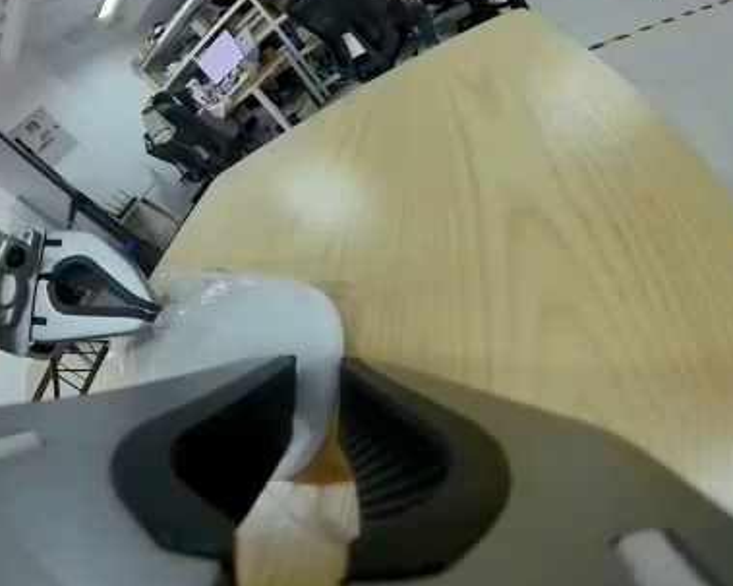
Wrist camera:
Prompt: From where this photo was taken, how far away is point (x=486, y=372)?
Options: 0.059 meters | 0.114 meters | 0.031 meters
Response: 0.114 meters

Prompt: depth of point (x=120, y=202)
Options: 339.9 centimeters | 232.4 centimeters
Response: 232.4 centimeters

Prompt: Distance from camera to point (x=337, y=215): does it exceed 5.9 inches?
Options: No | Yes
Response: Yes

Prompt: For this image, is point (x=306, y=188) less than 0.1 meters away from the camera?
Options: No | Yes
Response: No

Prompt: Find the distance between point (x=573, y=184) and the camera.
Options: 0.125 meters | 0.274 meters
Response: 0.125 meters

